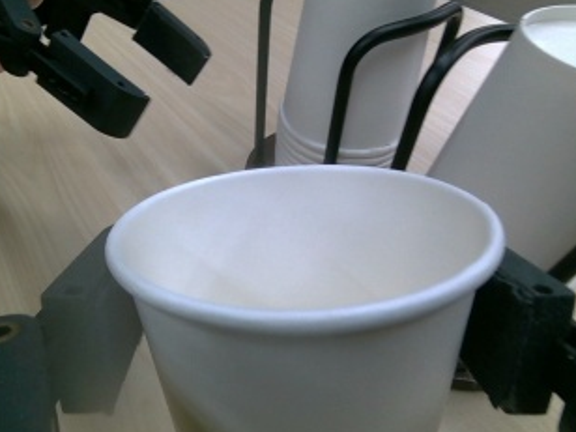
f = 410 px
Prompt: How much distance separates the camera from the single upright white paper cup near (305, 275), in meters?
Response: Approximately 0.098 m

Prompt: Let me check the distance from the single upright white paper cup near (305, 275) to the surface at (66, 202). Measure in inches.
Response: Approximately 8.6 in

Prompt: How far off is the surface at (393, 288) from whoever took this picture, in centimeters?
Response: Approximately 8.9 cm

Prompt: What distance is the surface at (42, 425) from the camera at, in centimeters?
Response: Approximately 4.4 cm

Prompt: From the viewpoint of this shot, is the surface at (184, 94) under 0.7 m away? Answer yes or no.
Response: Yes

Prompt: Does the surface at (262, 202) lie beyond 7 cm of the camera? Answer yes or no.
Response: Yes

